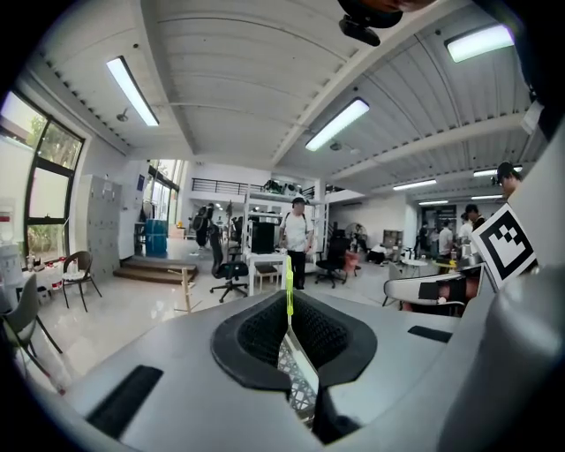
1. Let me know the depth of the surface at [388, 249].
4557 millimeters.
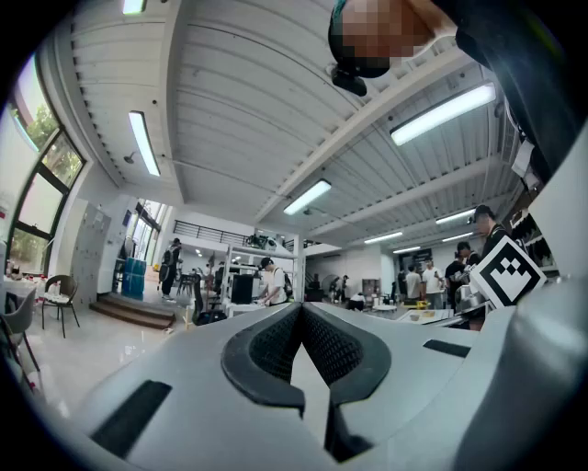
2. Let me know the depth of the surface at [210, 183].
2363 millimeters.
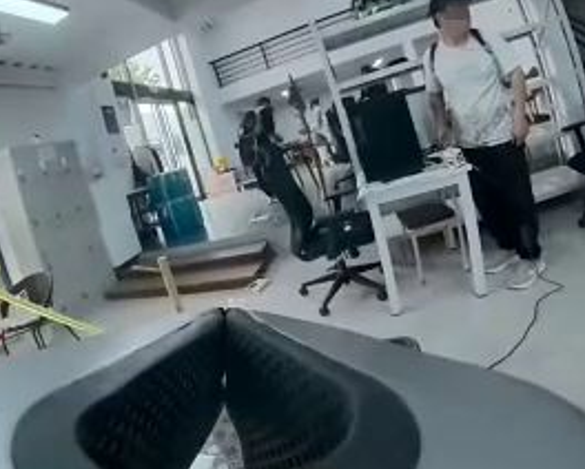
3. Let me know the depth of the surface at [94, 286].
3208 millimeters.
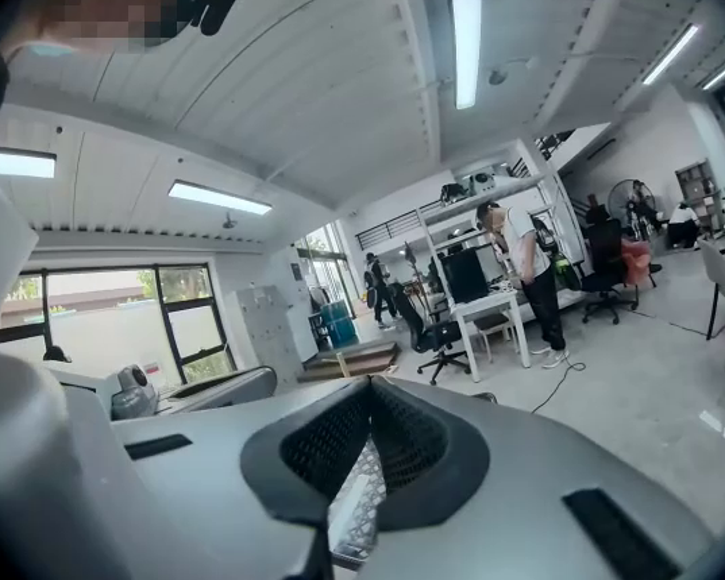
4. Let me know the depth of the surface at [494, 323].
1920 millimeters.
